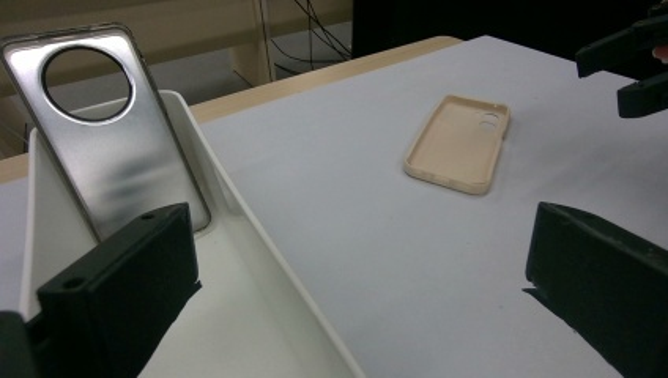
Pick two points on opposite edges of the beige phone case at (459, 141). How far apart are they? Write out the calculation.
Real size ≈ 8.2 cm
Edges: (422, 131), (498, 153)
Size in the image = sqrt((498 - 422)^2 + (153 - 131)^2) = 79 px
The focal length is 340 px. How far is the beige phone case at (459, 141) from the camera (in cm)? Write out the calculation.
Depth = focal length * real size / size in the image = 340 * 8.2 / 79 = 35.3 cm
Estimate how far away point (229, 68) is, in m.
2.23
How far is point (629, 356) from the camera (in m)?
0.07
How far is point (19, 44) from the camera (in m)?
0.22
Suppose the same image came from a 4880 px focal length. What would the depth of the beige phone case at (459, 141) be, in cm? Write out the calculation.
Depth = focal length * real size / size in the image = 4880 * 8.2 / 79 = 506.5 cm
